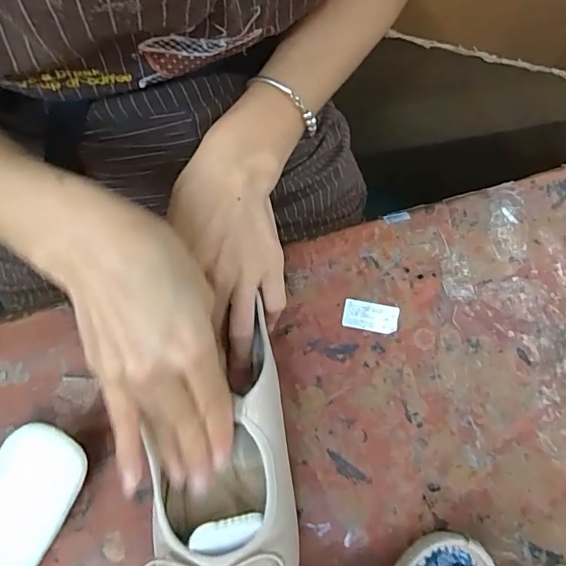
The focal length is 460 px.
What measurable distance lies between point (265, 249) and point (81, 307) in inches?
4.45

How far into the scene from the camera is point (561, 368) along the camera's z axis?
1.051 feet

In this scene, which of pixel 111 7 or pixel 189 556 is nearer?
pixel 111 7

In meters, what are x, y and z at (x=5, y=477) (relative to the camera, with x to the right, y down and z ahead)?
(-0.166, 0.116, 0.304)

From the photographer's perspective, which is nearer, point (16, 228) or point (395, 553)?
point (16, 228)

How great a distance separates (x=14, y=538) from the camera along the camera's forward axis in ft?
1.01

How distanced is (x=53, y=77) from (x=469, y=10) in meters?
1.00

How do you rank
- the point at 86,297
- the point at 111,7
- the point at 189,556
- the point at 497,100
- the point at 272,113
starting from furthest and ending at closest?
the point at 497,100
the point at 272,113
the point at 189,556
the point at 86,297
the point at 111,7

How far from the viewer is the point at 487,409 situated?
0.32 meters

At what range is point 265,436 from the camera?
0.28 m

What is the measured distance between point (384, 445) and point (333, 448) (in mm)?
35

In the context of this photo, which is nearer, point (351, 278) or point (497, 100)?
point (351, 278)

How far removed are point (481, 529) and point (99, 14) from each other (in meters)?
0.35

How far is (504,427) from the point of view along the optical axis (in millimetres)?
312

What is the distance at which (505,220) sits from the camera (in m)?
0.34

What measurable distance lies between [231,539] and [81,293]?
0.512ft

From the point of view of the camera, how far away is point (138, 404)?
0.26m

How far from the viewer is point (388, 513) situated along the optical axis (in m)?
0.31

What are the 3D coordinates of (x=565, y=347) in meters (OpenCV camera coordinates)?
(0.209, 0.047, 0.323)

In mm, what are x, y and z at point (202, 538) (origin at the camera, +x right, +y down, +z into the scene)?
(-42, 139, 268)

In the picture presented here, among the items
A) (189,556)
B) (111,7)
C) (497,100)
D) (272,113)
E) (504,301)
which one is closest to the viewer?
(111,7)

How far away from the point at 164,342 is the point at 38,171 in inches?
4.34

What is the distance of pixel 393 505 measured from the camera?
0.31 metres
